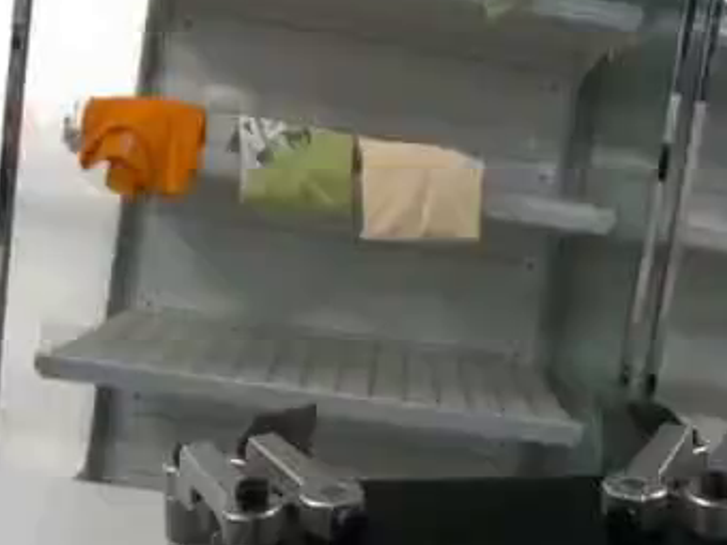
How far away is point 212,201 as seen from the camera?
5.043 feet

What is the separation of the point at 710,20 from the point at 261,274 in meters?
1.00

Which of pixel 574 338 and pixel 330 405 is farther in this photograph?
pixel 574 338

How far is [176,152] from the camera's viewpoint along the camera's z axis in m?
1.15

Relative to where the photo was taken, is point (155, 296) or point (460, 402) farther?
point (155, 296)

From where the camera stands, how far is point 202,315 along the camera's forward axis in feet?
5.14

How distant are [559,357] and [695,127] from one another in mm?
620

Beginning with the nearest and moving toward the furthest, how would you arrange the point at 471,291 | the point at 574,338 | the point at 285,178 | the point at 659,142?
the point at 659,142 → the point at 285,178 → the point at 574,338 → the point at 471,291

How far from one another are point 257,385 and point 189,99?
2.240 feet

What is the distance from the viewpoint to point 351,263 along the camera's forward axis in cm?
154.0

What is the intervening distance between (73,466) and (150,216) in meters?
0.56

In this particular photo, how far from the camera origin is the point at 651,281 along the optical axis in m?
1.04

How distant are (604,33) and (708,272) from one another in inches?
23.70

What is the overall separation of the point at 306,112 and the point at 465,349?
0.62 metres

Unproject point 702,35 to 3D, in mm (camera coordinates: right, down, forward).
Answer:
(492, -345, 974)

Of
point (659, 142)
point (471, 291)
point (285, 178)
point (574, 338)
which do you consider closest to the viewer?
point (659, 142)

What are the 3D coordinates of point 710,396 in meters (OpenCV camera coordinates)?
(0.739, 0.264, 1.432)

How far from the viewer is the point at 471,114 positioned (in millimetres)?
1513

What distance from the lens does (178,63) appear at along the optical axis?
1.53 meters

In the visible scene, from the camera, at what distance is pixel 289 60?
1.52 metres

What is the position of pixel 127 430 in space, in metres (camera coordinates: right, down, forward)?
(-0.500, 0.338, 1.580)

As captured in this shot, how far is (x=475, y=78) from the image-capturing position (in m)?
1.50

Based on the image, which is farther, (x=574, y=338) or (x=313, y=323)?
(x=313, y=323)
